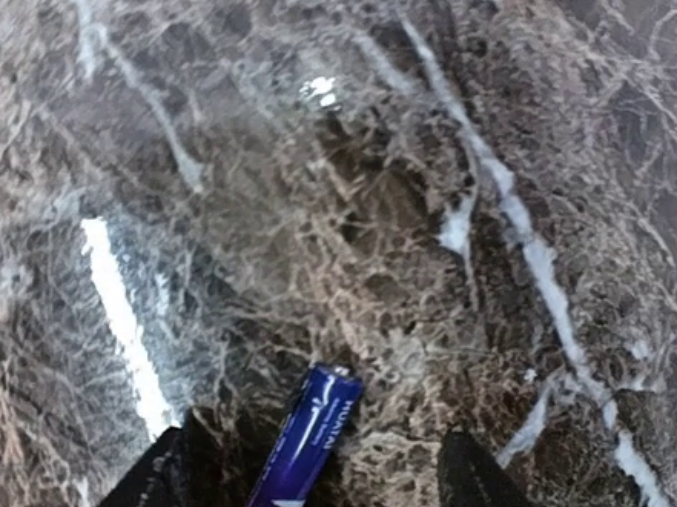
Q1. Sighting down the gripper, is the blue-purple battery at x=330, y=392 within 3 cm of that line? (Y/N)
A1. Y

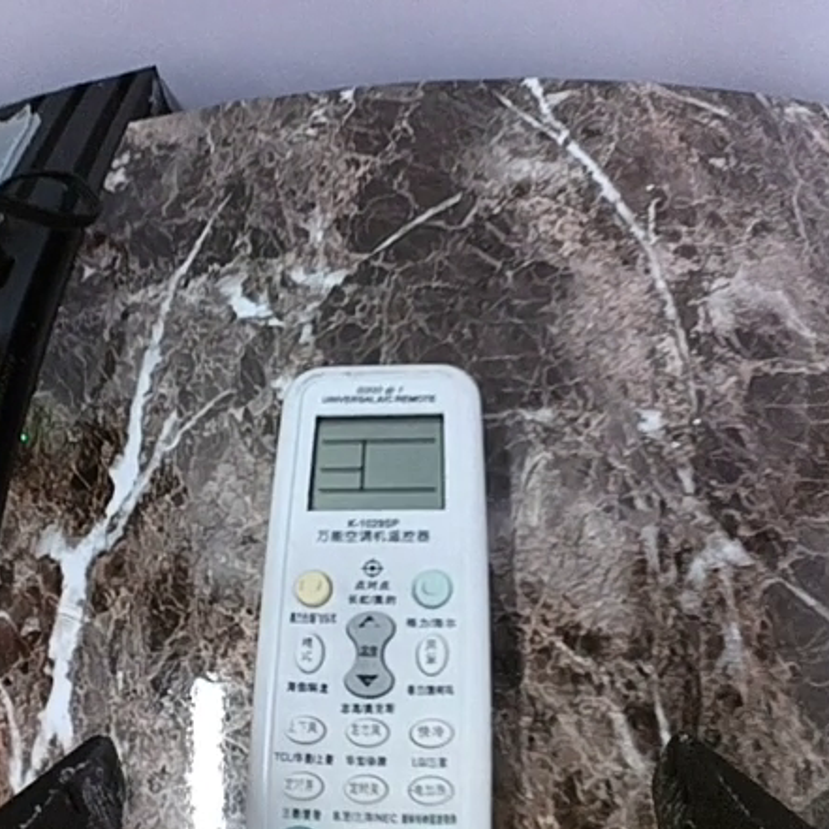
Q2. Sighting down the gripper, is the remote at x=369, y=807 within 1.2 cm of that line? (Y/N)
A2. N

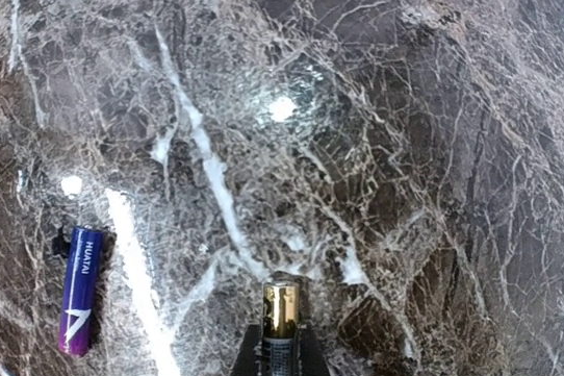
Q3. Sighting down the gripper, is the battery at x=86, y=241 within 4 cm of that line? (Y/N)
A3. N

